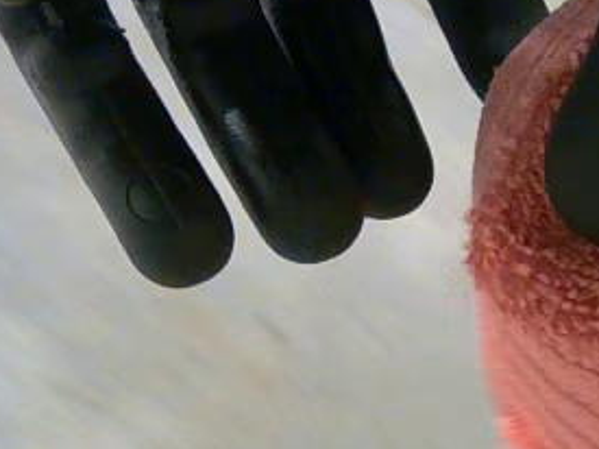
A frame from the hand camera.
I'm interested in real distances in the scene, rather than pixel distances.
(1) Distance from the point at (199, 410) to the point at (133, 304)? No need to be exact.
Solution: Just about 11 cm.
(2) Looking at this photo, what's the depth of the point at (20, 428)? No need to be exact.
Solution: 67 cm or so.
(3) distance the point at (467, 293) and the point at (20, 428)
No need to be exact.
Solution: I'd say 36 cm.
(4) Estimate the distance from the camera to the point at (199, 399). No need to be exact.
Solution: 62 cm.
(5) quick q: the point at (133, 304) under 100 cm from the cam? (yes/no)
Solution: Yes.
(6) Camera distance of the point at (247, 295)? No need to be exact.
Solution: Around 64 cm.
